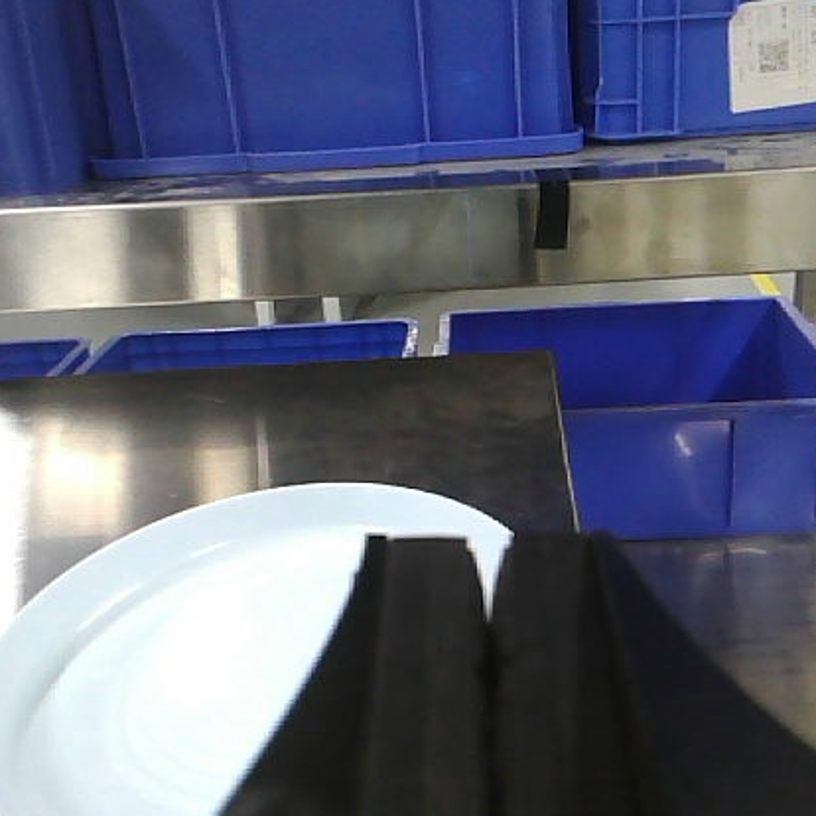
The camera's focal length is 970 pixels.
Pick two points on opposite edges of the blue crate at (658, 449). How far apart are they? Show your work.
Actual span ≈ 29.9 cm
Opposite edges: (653, 303), (662, 536)
Span in pixels = √((662 − 653)² + (536 − 303)²) = 233 px
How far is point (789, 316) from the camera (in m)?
1.193
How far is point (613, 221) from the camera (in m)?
0.537
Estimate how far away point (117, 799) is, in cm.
28.2
